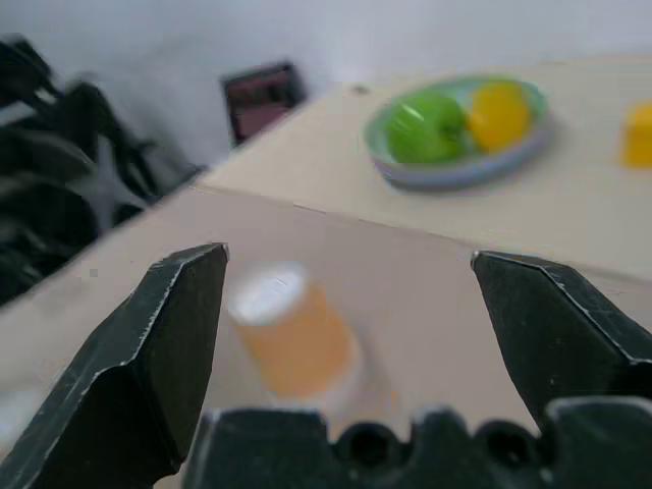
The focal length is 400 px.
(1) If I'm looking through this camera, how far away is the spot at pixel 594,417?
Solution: 5.0 cm.
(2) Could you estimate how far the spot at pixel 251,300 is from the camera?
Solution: 23.7 cm.
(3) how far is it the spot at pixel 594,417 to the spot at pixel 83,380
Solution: 6.8 cm.
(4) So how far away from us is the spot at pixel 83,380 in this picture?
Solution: 5.5 cm.
